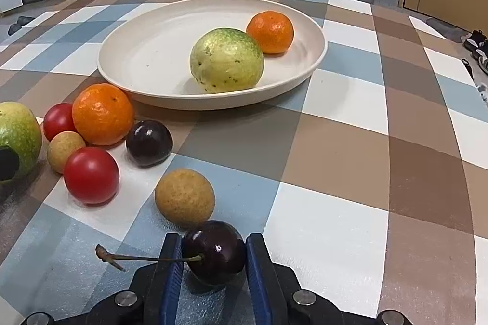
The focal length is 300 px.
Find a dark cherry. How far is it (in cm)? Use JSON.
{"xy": [214, 258], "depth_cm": 13.1}
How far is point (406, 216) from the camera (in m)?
0.182
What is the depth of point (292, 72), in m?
0.288
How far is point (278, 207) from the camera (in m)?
0.198
